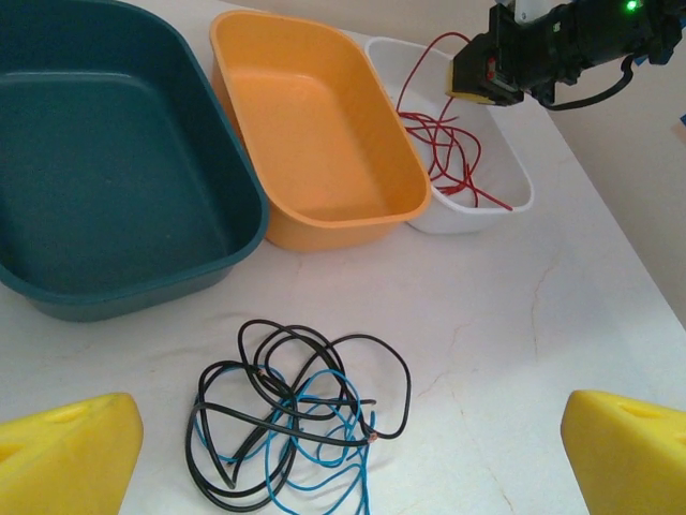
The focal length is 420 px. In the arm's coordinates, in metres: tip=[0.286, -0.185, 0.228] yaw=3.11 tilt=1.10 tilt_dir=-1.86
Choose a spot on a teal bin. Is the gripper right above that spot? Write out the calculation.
Teal bin: at (134, 201)
Where the gripper would land: (196, 491)
Gap right in the picture ≈ -0.083 m
Gap up in the picture ≈ 0.194 m
Picture right, in the arm's axes = (cos(yaw), sin(yaw)) = (cos(3.11), sin(3.11)) = (-1.000, 0.032)
Picture up, in the arm's axes = (-sin(yaw), cos(yaw)) = (-0.032, -1.000)
Move = gap right · picture right + gap up · picture up = -0.083 · (-1.000, 0.032) + 0.194 · (-0.032, -1.000) = (0.077, -0.197) m
Target = tip + move = (0.286, -0.185) + (0.077, -0.197) = (0.363, -0.382) m
Length of the move = √(0.077² + (-0.197)²) = 0.212 m
Lined up (within 0.02 m)? 0.212 ≥ 0.02, so no
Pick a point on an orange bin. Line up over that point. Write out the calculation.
Orange bin: at (337, 163)
Where the gripper would land: (196, 491)
Gap right in the picture ≈ 0.086 m
Gap up in the picture ≈ 0.301 m
Picture right, in the arm's axes = (cos(yaw), sin(yaw)) = (cos(3.11), sin(3.11)) = (-1.000, 0.032)
Picture up, in the arm's axes = (-sin(yaw), cos(yaw)) = (-0.032, -1.000)
Move = gap right · picture right + gap up · picture up = 0.086 · (-1.000, 0.032) + 0.301 · (-0.032, -1.000) = (-0.096, -0.298) m
Target = tip + move = (0.286, -0.185) + (-0.096, -0.298) = (0.190, -0.483) m
Length of the move = √((-0.096)² + (-0.298)²) = 0.313 m
Lined up to begin with (within 0.02 m)? 0.313 ≥ 0.02, so no
